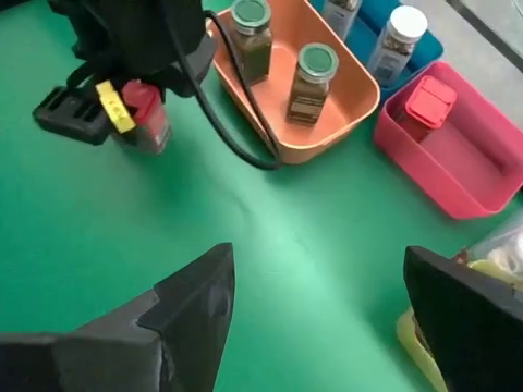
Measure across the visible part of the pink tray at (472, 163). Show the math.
Actual size ≈ 14.7 cm
Edges: (417, 184), (491, 104)
Size in the image = √((491 - 417)² + (184 - 104)²) = 109 px
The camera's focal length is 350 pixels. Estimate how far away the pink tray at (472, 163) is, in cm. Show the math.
Depth = focal length · actual size / size in the image = 350 · 14.7 / 109 = 47.2 cm
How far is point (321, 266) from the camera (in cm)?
42.8
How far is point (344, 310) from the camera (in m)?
0.41
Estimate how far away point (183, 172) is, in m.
0.44
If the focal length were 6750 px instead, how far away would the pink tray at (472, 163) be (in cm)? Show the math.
Depth = focal length · actual size / size in the image = 6750 · 14.7 / 109 = 910.3 cm
